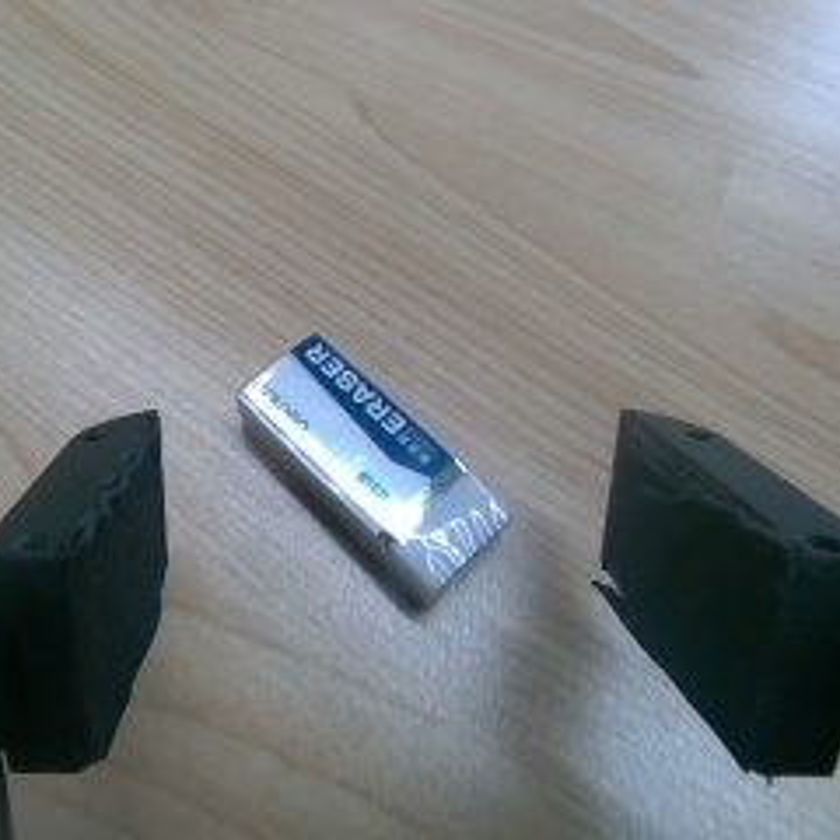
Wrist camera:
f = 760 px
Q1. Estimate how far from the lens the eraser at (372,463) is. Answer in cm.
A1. Roughly 11.5 centimetres from the viewpoint.

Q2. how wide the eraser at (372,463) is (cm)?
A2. Something like 1.9 centimetres.

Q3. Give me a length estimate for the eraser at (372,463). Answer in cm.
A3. 4.3 centimetres end to end.

